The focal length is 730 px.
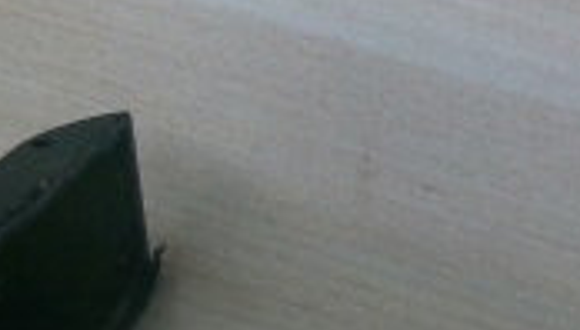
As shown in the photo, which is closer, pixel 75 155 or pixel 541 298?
pixel 75 155

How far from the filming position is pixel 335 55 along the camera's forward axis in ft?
0.373

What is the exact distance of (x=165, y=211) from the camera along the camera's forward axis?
0.358 ft

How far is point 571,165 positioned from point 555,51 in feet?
0.063

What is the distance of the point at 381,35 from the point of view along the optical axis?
114mm

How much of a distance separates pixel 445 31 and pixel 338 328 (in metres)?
0.048

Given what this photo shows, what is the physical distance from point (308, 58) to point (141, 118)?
0.027 metres

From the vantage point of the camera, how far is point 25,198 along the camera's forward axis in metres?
0.067

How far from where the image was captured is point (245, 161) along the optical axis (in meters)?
0.110

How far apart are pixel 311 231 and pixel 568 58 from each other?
1.87 inches

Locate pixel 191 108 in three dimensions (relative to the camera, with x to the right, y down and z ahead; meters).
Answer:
(-0.014, -0.009, 0.114)

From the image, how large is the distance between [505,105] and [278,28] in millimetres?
38

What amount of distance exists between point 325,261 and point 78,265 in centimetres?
3.8

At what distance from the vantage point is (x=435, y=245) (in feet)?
0.329

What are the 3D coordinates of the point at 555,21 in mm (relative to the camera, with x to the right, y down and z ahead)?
(42, -23, 109)

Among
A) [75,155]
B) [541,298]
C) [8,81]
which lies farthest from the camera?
[8,81]

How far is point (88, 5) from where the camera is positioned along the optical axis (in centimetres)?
12.4

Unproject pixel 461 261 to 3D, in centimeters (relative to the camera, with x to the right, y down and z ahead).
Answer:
(2.4, 1.3, 9.9)

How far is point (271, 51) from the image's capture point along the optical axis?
0.380 ft

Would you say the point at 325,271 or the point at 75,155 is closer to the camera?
the point at 75,155

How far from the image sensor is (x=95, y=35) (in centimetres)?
12.2

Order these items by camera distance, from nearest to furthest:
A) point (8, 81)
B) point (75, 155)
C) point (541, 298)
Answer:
point (75, 155), point (541, 298), point (8, 81)
